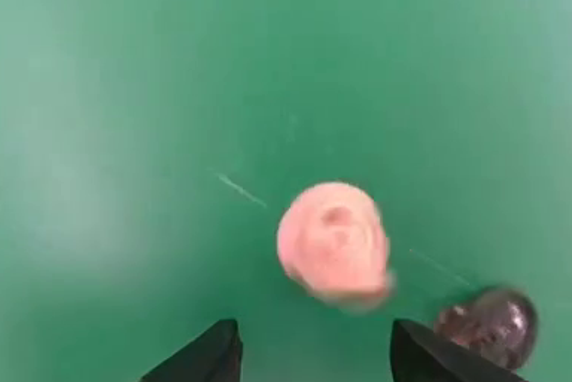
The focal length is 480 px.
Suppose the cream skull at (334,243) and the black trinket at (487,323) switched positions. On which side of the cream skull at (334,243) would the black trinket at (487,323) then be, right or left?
left
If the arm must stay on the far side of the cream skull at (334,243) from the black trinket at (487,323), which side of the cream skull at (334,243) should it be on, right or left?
left
